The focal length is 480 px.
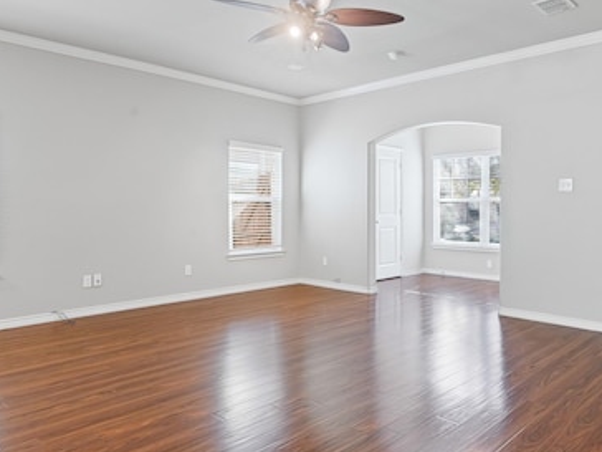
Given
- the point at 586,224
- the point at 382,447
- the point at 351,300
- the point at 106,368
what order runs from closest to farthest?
the point at 382,447 < the point at 106,368 < the point at 586,224 < the point at 351,300

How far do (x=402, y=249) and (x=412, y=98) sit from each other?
307 centimetres

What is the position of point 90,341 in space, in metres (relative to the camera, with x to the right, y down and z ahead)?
(-1.88, 1.03, 4.56)

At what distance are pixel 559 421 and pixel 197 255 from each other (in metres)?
4.82

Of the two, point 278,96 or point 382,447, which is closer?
point 382,447

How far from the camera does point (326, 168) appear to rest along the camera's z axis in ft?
23.9

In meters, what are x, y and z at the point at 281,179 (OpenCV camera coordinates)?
(-0.27, -0.73, 7.48)

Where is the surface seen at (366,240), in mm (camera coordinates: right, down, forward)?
(945, 203, 6777)

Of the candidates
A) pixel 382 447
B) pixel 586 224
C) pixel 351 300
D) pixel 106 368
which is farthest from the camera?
pixel 351 300

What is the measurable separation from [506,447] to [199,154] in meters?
5.16

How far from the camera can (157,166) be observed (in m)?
6.13

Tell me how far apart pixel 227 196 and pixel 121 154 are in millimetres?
1537

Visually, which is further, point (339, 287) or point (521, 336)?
point (339, 287)

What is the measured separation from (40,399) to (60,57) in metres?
3.69

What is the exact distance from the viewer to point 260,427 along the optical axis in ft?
9.01

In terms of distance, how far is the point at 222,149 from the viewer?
6719mm

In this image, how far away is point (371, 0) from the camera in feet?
12.6

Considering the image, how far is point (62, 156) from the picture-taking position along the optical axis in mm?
5363

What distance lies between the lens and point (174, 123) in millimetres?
6245

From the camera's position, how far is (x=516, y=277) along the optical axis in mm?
5138

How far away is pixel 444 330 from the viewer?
4735mm

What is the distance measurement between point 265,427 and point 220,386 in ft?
2.40

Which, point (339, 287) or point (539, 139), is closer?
point (539, 139)
